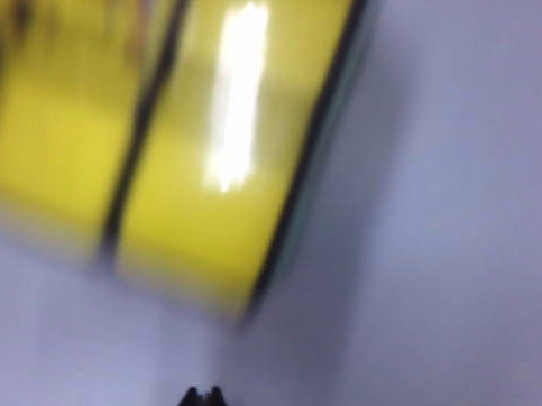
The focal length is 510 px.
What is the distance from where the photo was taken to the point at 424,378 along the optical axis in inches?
4.47

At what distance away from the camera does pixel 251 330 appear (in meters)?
0.118

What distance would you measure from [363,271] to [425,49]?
0.052m

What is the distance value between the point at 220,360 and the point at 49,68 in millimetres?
77

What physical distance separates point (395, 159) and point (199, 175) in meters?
0.066

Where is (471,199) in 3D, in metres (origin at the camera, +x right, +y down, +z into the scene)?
(0.044, -0.001, 0.114)

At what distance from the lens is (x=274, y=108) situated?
0.203ft

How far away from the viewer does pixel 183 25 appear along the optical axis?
6.3 centimetres

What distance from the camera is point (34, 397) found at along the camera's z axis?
0.122 meters

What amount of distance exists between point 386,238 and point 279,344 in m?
0.034

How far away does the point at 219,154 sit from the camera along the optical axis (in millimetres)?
63

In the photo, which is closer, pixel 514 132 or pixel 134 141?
pixel 134 141

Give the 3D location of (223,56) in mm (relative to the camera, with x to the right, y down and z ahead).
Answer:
(-6, -18, 63)

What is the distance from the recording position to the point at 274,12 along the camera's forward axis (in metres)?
0.062

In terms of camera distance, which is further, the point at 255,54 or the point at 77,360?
the point at 77,360

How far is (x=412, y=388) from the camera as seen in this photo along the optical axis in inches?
4.47

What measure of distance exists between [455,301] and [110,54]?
8.8 cm

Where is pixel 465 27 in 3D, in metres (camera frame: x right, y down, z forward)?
(0.043, -0.039, 0.116)

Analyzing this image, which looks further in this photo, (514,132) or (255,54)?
(514,132)

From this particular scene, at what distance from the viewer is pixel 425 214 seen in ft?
0.378

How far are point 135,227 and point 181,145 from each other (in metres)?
0.012
